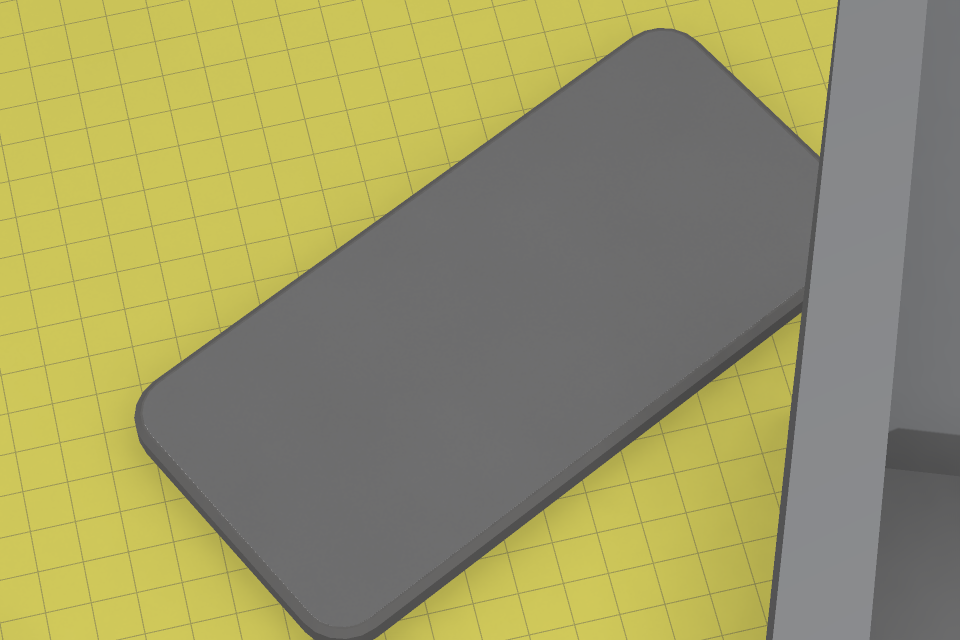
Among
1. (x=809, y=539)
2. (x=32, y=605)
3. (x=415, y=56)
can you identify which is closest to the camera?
(x=809, y=539)

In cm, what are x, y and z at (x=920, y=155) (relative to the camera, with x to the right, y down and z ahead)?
(8.0, -3.0, 61.9)

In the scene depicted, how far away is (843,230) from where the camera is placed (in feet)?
1.660

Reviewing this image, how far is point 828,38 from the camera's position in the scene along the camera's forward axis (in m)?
0.787

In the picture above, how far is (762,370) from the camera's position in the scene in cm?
74.4

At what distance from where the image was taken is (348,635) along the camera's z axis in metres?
0.708

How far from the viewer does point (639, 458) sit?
2.410 feet

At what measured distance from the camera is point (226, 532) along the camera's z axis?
0.721 m

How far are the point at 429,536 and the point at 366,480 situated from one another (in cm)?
1.9

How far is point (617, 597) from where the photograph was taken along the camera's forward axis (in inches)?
28.30

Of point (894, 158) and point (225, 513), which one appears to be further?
point (225, 513)

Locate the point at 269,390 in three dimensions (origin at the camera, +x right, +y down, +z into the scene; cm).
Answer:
(-4.6, 1.5, 73.6)

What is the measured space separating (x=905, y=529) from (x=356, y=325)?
0.417ft

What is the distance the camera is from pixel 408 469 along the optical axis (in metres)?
0.726

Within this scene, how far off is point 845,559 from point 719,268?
272 mm

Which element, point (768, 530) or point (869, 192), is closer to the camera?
point (869, 192)

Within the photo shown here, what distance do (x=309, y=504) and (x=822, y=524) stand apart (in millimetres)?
254
